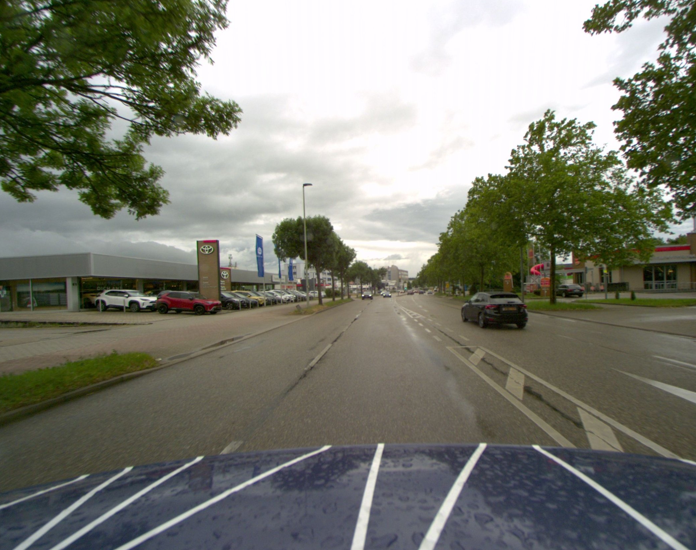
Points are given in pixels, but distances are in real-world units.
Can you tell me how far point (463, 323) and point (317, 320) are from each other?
8450 millimetres

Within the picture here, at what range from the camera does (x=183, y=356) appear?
29.6 ft

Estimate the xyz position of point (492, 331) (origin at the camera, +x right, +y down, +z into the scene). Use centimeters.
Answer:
(515, 201, 1004)

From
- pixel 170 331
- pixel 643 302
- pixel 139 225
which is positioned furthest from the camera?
pixel 643 302

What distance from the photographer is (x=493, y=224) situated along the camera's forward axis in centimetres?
2066

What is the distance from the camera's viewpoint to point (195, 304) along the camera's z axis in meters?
21.5

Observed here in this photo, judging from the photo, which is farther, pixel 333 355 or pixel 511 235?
pixel 511 235

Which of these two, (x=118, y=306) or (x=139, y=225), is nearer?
(x=139, y=225)

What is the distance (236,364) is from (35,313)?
79.3 ft

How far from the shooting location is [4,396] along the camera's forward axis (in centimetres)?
503

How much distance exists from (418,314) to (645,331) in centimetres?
1152

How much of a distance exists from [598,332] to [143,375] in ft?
45.2

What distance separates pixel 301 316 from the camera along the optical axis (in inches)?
832

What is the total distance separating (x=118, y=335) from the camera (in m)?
13.2

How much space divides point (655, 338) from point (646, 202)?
578 inches

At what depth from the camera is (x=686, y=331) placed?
9.26 meters

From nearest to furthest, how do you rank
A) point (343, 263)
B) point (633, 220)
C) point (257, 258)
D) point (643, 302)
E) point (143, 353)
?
point (143, 353) < point (633, 220) < point (643, 302) < point (257, 258) < point (343, 263)

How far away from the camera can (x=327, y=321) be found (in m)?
17.4

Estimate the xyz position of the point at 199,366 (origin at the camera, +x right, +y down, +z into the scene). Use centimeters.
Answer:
(-353, 224, 769)

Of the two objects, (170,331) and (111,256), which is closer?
(170,331)

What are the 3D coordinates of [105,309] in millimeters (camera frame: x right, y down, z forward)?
(-16681, 2466, 23176)

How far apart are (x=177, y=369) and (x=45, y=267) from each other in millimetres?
22620

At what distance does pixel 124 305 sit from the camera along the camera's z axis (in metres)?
22.3
